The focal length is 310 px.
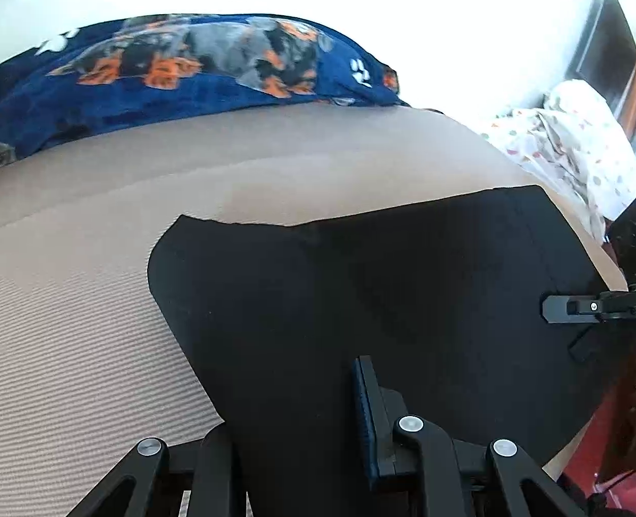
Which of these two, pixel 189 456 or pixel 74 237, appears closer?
pixel 189 456

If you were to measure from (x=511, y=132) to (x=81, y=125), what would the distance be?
110.4 centimetres

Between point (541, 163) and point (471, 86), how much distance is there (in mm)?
327

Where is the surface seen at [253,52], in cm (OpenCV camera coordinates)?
(-9.5, -30.6, 38.3)

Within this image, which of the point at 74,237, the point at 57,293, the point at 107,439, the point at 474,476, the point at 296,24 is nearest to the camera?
the point at 474,476

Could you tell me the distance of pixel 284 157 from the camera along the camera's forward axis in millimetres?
352

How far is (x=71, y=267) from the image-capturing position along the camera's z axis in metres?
0.188

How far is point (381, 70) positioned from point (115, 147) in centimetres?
58.1

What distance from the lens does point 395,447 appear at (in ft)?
0.237

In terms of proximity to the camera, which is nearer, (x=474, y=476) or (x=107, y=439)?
(x=474, y=476)

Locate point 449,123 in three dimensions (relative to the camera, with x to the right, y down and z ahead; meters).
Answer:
(0.317, -0.336, 0.666)

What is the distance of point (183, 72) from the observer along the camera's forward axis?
0.354 m

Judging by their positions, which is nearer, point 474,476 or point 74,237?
point 474,476

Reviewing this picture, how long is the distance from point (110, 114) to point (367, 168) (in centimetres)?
36.4

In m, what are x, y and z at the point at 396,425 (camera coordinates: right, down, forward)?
(0.022, 0.047, 0.078)

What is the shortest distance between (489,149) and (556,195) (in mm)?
201

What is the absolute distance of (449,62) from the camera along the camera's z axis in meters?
0.702

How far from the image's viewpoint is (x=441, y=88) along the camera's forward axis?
0.761m

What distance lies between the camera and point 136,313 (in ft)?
0.579

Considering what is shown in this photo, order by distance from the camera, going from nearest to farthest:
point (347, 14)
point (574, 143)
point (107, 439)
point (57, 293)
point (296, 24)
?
point (107, 439) → point (57, 293) → point (296, 24) → point (347, 14) → point (574, 143)

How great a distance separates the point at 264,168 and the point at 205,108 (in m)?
0.184

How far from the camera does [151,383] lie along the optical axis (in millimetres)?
148

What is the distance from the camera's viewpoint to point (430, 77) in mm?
722
